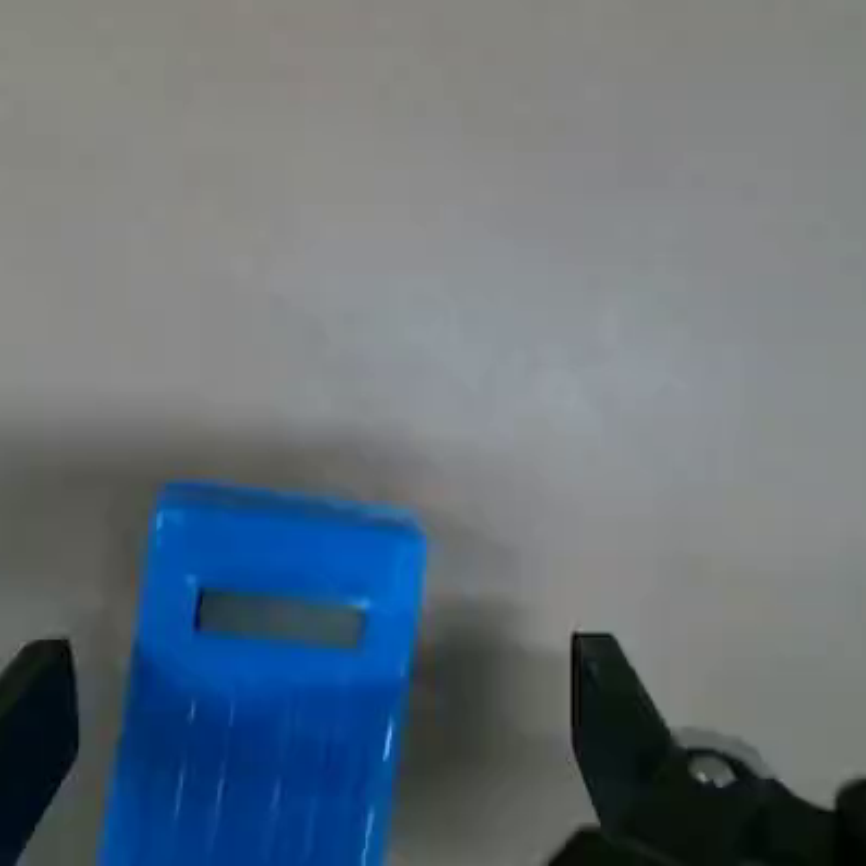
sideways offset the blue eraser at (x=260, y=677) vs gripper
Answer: left by 0.5 in
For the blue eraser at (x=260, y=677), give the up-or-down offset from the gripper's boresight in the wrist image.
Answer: down by 0.1 in
